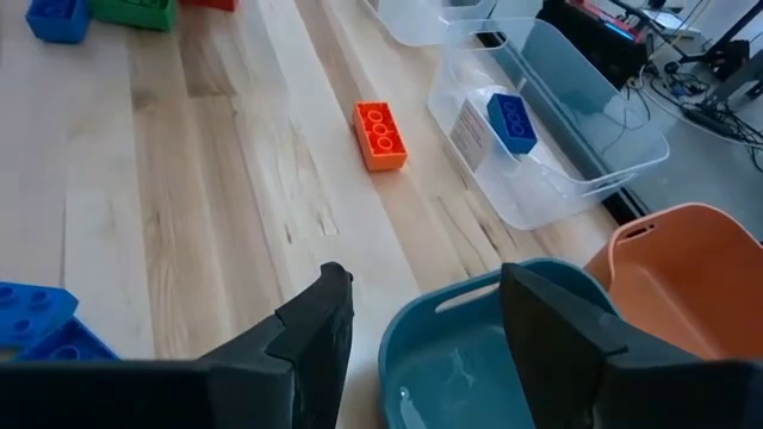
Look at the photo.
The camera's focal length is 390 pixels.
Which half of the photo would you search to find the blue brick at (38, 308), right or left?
left
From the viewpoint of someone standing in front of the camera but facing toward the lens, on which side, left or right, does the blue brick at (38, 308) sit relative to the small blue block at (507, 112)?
right
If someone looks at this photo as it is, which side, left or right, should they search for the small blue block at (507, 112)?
right
